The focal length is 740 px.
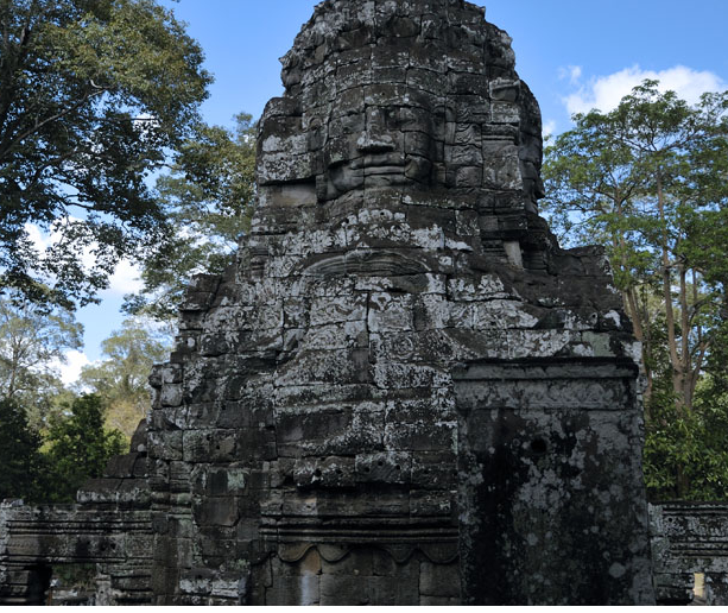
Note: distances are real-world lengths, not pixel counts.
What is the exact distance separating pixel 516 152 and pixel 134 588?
15.9 ft

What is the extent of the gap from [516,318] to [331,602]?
201 cm

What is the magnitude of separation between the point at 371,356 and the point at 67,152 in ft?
38.7

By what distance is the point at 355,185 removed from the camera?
5.64 meters

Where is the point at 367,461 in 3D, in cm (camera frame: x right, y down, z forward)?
(2, 91, 436)

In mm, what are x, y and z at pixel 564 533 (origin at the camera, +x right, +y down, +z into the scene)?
(738, 841, 2780)

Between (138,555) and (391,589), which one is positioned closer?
(391,589)

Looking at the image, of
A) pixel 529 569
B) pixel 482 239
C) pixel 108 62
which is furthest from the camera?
pixel 108 62

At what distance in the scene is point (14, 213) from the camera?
45.6ft

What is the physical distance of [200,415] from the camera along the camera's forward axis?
212 inches

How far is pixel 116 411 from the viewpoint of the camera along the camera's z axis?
24956mm

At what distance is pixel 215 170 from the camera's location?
15276 mm

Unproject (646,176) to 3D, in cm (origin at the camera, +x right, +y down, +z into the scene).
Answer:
(568, -261, 1558)

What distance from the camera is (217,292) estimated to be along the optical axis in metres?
5.96

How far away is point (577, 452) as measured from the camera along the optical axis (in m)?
2.88

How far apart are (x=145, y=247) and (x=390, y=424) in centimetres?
1229

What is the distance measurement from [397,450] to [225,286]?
2.29 meters

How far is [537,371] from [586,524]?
60 cm

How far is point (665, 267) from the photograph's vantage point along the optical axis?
1410cm

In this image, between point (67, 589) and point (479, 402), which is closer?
point (479, 402)

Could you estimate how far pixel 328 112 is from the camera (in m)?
6.03

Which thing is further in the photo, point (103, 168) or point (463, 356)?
point (103, 168)

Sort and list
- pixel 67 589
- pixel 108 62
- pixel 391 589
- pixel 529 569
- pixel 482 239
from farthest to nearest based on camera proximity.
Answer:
1. pixel 108 62
2. pixel 67 589
3. pixel 482 239
4. pixel 391 589
5. pixel 529 569
